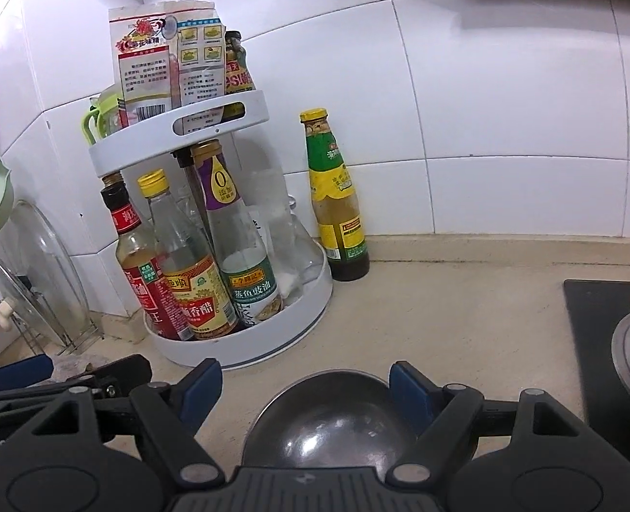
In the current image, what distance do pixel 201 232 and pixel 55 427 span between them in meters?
0.359

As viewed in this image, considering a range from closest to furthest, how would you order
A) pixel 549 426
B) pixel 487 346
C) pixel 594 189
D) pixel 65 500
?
pixel 65 500
pixel 549 426
pixel 487 346
pixel 594 189

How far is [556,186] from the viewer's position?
44.5 cm

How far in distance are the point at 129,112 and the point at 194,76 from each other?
79 mm

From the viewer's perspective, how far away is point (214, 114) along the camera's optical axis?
372 millimetres

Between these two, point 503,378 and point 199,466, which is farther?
point 503,378

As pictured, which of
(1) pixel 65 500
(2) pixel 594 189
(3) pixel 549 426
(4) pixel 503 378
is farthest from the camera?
(2) pixel 594 189

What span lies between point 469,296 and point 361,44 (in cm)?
39.5

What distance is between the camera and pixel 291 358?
444 millimetres

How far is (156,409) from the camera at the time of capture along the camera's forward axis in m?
0.074

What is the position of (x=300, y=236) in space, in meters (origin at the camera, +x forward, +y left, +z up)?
(0.570, 0.022, 0.031)

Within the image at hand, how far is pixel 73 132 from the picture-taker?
45.4cm

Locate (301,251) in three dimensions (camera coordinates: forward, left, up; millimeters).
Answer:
(551, 20, 7)

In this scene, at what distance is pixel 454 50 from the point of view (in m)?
0.418

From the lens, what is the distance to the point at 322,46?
1.596ft

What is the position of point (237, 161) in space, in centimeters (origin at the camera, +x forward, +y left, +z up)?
(64.9, 14.4, 17.8)

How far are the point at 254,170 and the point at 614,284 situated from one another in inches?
24.88

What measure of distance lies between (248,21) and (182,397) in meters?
0.600

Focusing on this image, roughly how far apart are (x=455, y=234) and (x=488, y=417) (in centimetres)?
51.1

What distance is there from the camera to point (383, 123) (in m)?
0.516

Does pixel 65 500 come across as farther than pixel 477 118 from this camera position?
No

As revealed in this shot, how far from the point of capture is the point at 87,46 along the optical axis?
1.461ft

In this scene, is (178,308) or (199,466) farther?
(178,308)
